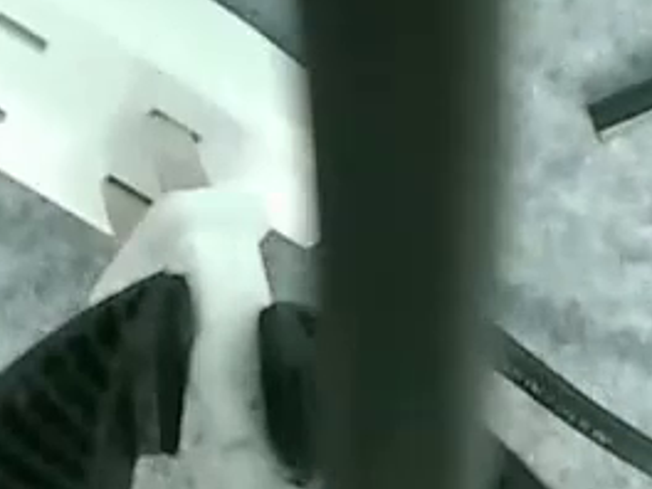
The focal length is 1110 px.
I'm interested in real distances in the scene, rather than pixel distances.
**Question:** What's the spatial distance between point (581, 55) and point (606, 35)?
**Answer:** 0.4 centimetres

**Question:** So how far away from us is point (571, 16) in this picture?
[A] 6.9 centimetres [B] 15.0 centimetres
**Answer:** B

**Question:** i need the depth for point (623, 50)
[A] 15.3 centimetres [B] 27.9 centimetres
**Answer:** A

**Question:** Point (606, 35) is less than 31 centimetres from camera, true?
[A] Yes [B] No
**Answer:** A

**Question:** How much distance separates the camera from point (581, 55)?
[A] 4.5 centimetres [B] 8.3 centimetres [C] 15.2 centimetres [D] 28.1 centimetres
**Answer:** C

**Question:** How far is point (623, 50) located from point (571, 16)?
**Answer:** 0.9 centimetres

